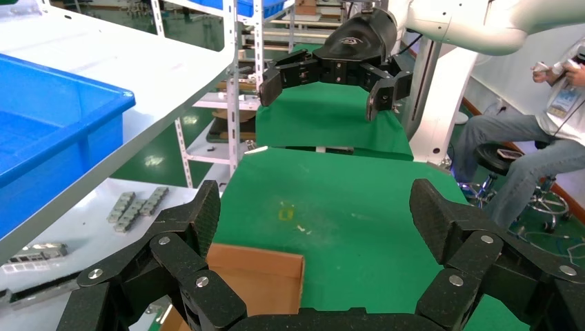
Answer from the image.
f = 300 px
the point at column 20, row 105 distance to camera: 37 centimetres
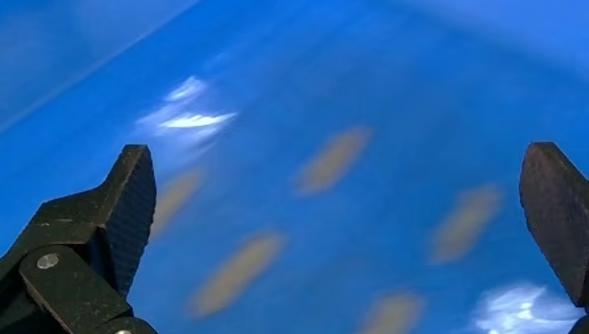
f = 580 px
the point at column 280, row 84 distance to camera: 32 centimetres
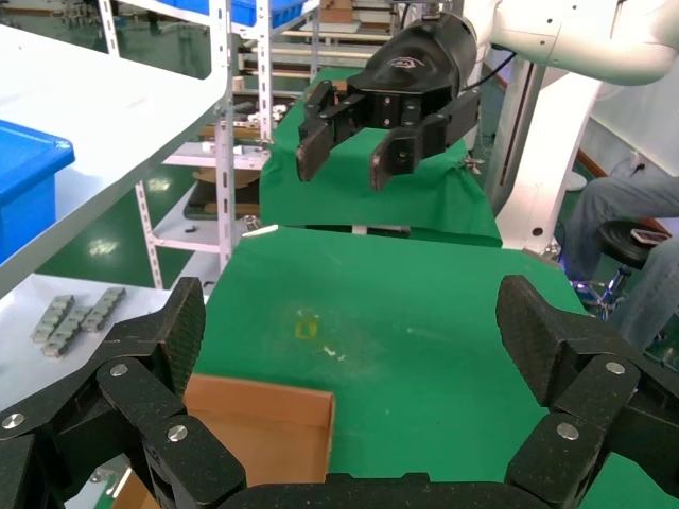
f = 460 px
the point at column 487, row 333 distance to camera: 70 centimetres
